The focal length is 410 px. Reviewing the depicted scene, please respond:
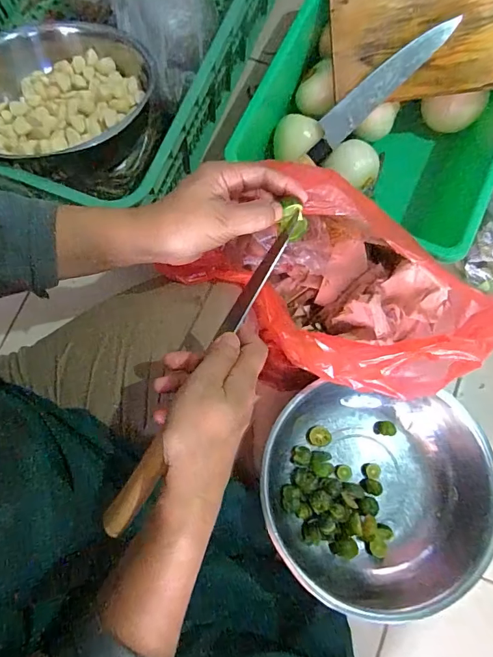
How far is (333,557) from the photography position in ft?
1.641

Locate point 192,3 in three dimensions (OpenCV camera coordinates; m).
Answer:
(-0.074, -0.436, 0.549)

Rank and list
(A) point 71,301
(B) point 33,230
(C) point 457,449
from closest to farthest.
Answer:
(B) point 33,230
(C) point 457,449
(A) point 71,301

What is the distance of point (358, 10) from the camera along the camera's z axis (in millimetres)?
529

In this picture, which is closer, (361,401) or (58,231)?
(58,231)

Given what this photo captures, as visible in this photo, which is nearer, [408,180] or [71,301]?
[71,301]

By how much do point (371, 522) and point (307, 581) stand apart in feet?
0.364

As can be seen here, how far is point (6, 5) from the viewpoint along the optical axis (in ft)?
1.996

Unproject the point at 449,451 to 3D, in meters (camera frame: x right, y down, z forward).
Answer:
(0.243, 0.150, 0.508)

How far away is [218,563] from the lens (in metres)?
0.451

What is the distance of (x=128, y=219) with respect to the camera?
321mm

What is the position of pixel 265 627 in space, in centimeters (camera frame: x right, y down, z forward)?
(1.9, 31.9, 43.5)

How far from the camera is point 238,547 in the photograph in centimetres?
47.5

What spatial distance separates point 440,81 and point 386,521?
1.835ft

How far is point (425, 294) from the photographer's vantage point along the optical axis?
0.448 metres

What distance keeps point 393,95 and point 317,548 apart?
58.0 cm

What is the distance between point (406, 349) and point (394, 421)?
9.71 inches

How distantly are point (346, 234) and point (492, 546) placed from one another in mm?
369

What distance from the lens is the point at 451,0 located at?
52.2 cm

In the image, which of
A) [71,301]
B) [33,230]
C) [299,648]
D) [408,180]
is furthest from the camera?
[408,180]

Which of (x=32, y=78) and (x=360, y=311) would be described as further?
(x=32, y=78)

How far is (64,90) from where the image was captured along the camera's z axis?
557 millimetres

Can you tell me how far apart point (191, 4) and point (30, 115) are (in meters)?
0.264
